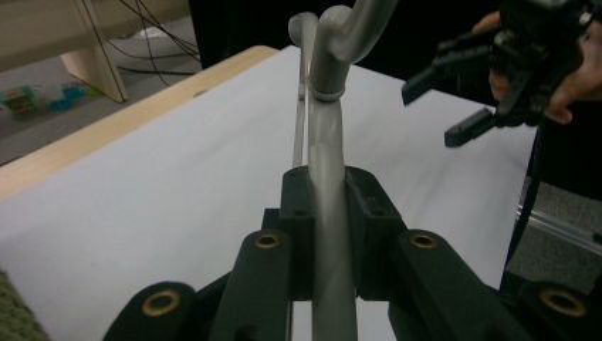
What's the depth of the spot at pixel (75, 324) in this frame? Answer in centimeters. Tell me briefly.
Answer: The camera is 26.2 cm from the spot at pixel (75, 324).
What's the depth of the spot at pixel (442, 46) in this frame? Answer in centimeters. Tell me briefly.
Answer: The camera is 30.5 cm from the spot at pixel (442, 46).
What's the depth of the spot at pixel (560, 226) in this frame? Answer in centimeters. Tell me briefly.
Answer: The camera is 108.8 cm from the spot at pixel (560, 226).
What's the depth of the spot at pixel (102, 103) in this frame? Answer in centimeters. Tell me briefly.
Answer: The camera is 164.3 cm from the spot at pixel (102, 103).
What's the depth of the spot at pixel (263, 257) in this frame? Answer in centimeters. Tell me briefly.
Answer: The camera is 6.7 cm from the spot at pixel (263, 257).
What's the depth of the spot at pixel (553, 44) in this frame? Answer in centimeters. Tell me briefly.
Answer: The camera is 25.2 cm from the spot at pixel (553, 44).
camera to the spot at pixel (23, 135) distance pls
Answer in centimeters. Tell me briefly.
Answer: 142.5 cm or so.
